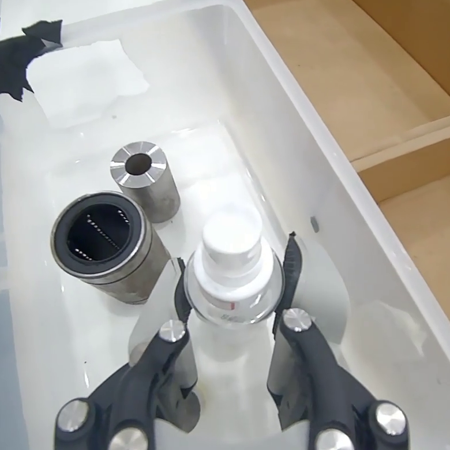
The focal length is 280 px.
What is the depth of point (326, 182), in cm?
13.6
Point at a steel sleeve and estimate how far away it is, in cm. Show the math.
Pixel: (143, 181)
Opposite edges: (124, 145), (173, 216)
Size in pixels = √((173 − 124)² + (216 − 145)²) = 86 px
Physical size ≈ 5.9 cm
Depth = focal length × physical size / size in pixels = 280 × 5.9 / 86 = 19.2 cm
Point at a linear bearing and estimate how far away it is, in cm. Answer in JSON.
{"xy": [106, 244], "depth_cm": 17.6}
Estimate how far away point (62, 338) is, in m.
0.19
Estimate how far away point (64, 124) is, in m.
0.21
